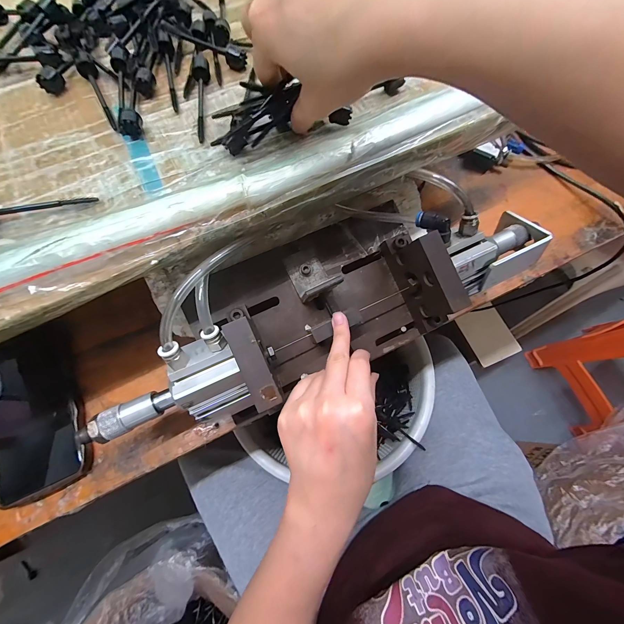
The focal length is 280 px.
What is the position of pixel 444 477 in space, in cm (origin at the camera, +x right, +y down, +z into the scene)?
(18.6, 23.3, 38.5)

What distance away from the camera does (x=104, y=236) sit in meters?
0.19

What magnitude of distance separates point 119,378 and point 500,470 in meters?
0.48

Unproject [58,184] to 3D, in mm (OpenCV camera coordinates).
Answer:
(-196, -99, 222)

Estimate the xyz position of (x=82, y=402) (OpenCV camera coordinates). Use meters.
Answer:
(-0.237, 0.094, 0.292)

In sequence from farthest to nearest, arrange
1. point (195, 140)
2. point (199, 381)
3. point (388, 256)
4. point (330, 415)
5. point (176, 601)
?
point (176, 601)
point (388, 256)
point (195, 140)
point (199, 381)
point (330, 415)

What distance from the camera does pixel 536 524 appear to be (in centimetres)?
34.7

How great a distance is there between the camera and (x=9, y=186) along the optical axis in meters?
0.22

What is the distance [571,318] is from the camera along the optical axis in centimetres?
109.1

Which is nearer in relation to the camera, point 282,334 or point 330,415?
point 330,415

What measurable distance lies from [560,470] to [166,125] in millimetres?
916

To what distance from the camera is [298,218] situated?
309 millimetres

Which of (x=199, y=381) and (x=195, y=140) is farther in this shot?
(x=195, y=140)

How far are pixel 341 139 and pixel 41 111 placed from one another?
260 mm

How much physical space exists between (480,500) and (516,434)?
82.7 cm

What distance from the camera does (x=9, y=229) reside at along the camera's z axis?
204mm

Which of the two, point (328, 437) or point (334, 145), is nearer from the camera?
point (328, 437)

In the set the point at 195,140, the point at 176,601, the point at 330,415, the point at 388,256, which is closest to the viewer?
the point at 330,415

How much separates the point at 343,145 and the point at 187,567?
0.64 m

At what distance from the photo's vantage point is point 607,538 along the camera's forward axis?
45.7cm

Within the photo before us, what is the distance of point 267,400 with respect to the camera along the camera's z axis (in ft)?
0.67

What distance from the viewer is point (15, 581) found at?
80.2 centimetres

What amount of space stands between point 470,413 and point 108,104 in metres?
0.58
